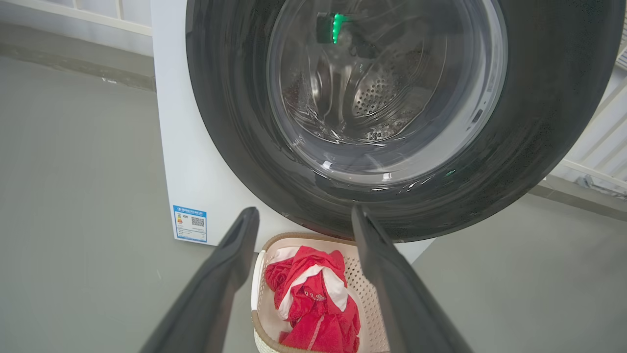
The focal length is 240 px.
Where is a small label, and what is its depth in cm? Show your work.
Position in the image: (190, 218)
Edges: (175, 224), (205, 224)
Apparent span = 205 - 175 = 30 px
True span ≈ 7.0 cm
Distance from the camera = focal length × true span / apparent span = 240 × 7.0 / 30 = 56.0 cm
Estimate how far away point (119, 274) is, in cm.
48.9
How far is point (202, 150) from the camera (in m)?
0.421
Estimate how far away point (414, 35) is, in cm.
32.8
